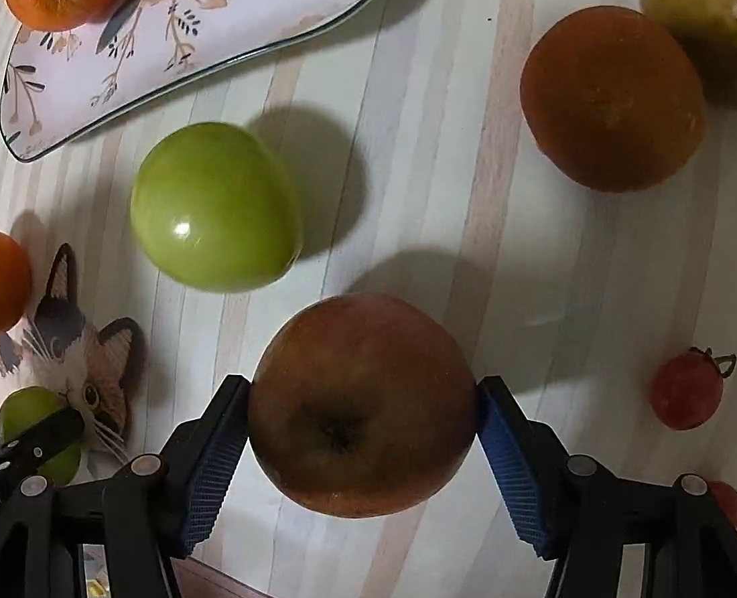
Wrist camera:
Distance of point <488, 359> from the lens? Depth: 135 millimetres.
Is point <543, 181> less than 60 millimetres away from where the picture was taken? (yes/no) no
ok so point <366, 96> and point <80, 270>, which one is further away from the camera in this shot Point <80, 270> is deeper.
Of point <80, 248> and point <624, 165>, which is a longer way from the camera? I think point <80, 248>.
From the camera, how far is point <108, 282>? About 175 millimetres.
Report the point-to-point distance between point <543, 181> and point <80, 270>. I'd say 218 millimetres.
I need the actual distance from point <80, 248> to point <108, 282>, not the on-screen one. About 30 millimetres.
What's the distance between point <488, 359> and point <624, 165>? The distance is about 77 millimetres.
